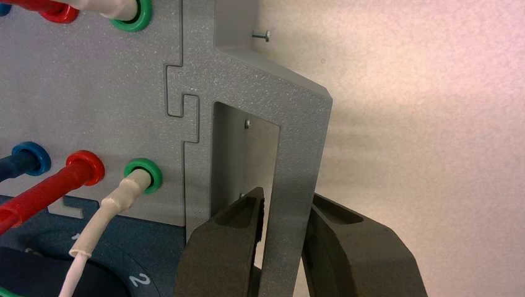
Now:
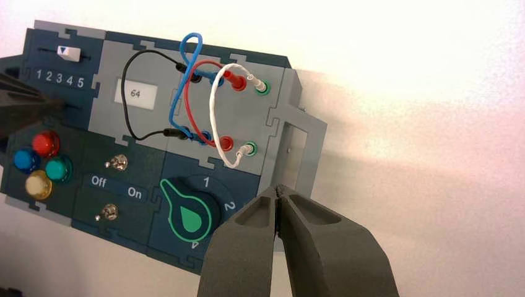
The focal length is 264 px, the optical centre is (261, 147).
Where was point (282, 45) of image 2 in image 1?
out of view
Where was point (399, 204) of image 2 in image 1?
[397, 158]
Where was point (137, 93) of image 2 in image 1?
out of view
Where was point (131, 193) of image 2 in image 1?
out of view
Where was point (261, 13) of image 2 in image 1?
out of view
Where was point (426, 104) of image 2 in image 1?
out of view
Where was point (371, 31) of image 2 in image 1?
out of view
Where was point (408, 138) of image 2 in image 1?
[416, 38]
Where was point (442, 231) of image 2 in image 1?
[464, 189]
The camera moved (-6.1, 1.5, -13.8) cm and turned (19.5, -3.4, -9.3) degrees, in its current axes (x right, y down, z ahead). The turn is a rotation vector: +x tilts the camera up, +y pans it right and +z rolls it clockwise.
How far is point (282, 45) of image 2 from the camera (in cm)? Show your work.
Same point in image 1: out of view, so can't triangulate
Depth ≈ 32.2 cm
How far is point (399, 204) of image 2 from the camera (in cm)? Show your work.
Same point in image 1: (397, 158)
Lens distortion: small
Without the rotation = (397, 158) rotated by (-19.5, 3.4, 9.3) degrees = (420, 282)
Parallax in y = 282 - 204 = 78 px
Pixels from centre = 282 - 147 = 135 px
Depth = (focal length · move down - pixels from centre · move ahead) / parallax = (264 · 1.5 - 135 · (-13.8)) / 78 = (396 - (-1863)) / 78 = 2259 / 78 = 29.0 cm
